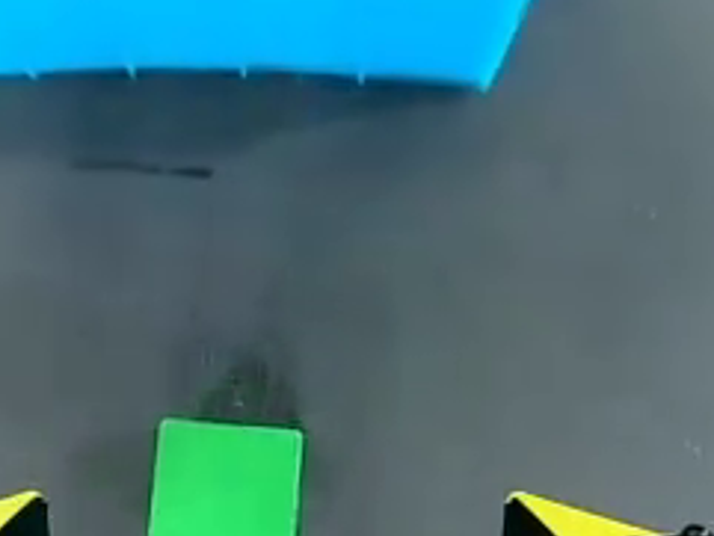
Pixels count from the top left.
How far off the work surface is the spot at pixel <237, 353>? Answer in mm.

Relative to the work surface, the height of the spot at pixel <237, 353> is 0 millimetres.

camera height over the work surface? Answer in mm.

The camera is 151 millimetres above the work surface.

